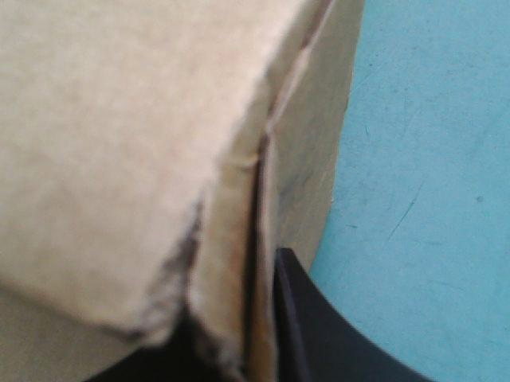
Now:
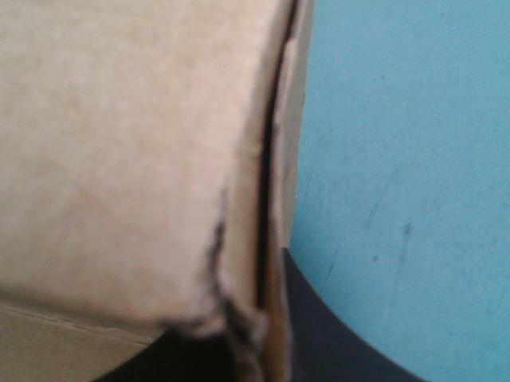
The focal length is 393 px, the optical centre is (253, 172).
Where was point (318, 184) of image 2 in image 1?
[404, 98]
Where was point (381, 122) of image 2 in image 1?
[499, 37]
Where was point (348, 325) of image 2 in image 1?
[430, 286]
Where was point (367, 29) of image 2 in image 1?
out of view
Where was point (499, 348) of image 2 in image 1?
out of view
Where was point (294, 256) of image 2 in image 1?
[359, 184]
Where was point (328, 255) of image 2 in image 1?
[409, 186]
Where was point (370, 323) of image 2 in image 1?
[464, 289]
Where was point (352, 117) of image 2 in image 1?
[460, 28]
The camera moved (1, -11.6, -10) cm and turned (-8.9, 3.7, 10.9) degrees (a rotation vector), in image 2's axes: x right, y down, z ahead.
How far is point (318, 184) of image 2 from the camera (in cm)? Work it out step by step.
In image 1: (404, 98)
Lens distortion: small
With the camera's turn undone = (404, 98) rotated by (8.9, -3.7, -10.9) degrees = (359, 9)
Parallax in y = 9 - 184 = -175 px
Pixels from centre = 9 - 172 = -163 px
Depth = (focal length * move down - pixels from centre * move ahead) / parallax = (393 * (-11.6) - (-163) * (-10)) / (-175) = (-4558.8 - 1630) / (-175) = -6188.8 / (-175) = 35.4 cm
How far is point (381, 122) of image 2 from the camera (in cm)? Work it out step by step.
In image 1: (499, 37)
Lens distortion: small
With the camera's turn undone = (499, 37) rotated by (8.9, -3.7, -10.9) degrees = (446, -74)
Parallax in y = -74 - 122 = -196 px
Pixels from centre = -74 - 172 = -246 px
Depth = (focal length * move down - pixels from centre * move ahead) / parallax = (393 * (-11.6) - (-246) * (-10)) / (-196) = (-4558.8 - 2460) / (-196) = -7018.8 / (-196) = 35.8 cm
